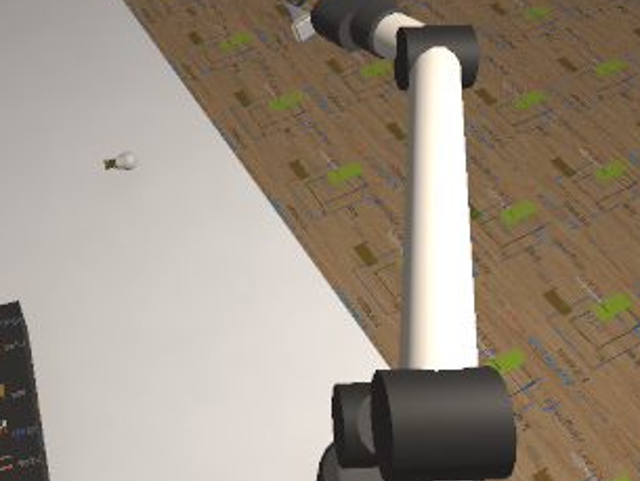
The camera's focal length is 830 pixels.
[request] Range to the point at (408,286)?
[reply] 570mm
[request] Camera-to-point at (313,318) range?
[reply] 880mm
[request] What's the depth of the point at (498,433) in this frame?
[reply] 480mm
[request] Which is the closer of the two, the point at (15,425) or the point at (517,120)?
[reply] the point at (15,425)
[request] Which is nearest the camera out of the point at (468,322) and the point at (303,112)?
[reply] the point at (468,322)
